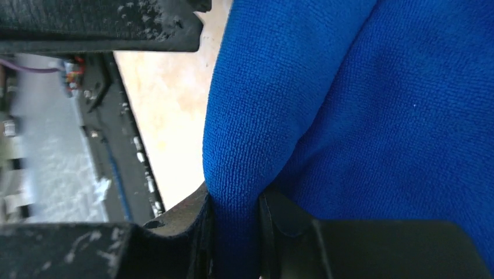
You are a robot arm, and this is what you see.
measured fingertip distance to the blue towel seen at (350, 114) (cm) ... 6.9
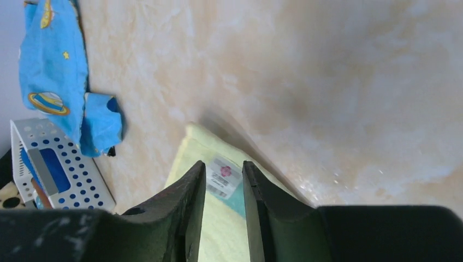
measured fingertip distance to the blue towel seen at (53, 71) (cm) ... 37.3
